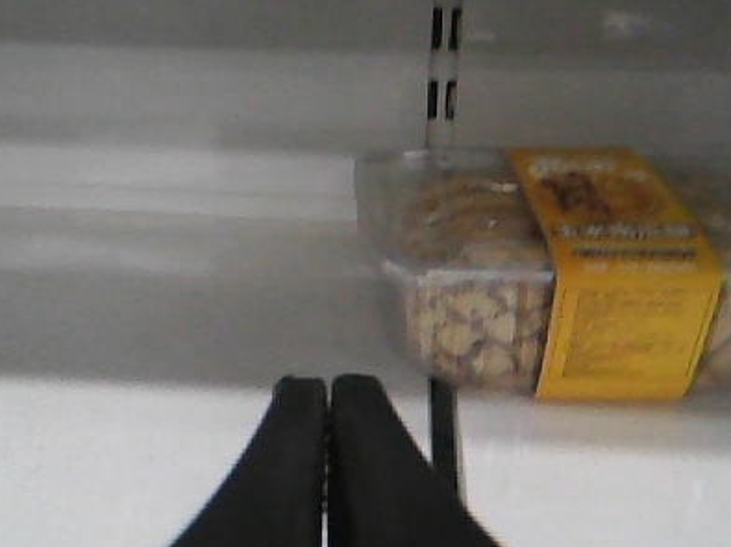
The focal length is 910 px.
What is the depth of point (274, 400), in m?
0.11
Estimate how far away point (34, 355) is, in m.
0.52
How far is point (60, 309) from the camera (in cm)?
56.0
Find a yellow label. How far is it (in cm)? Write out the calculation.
Position in the image: (607, 270)
Edge pixels: (556, 278), (719, 262)
Span in pixels = sqrt((719 - 556)^2 + (278 - 262)^2) = 164 px
Actual span ≈ 7.3 cm
Depth = focal length * actual span / span in pixels = 910 * 7.3 / 164 = 40.5 cm
